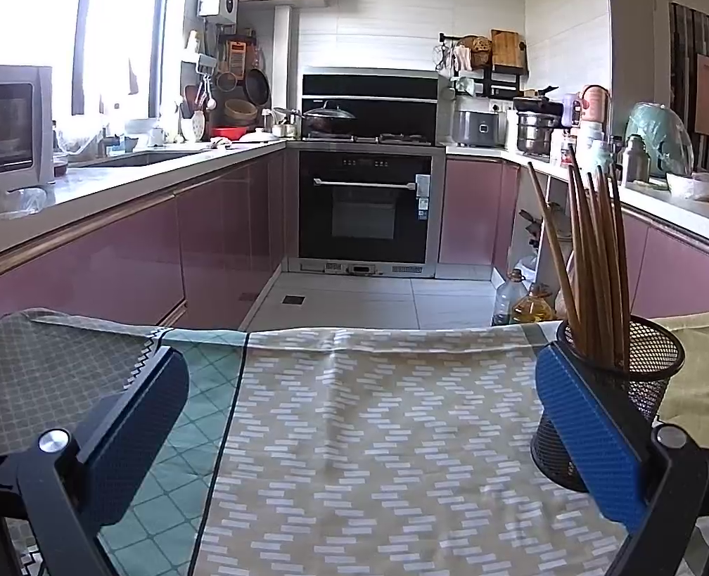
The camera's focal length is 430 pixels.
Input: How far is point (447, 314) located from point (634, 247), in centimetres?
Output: 119.7 centimetres
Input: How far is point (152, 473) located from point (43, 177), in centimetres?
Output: 73.2 centimetres
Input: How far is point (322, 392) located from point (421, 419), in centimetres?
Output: 8.0 centimetres
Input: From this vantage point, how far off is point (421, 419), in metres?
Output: 0.317 metres
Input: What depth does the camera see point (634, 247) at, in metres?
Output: 0.993 metres
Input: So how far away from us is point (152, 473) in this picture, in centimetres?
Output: 24.3 centimetres
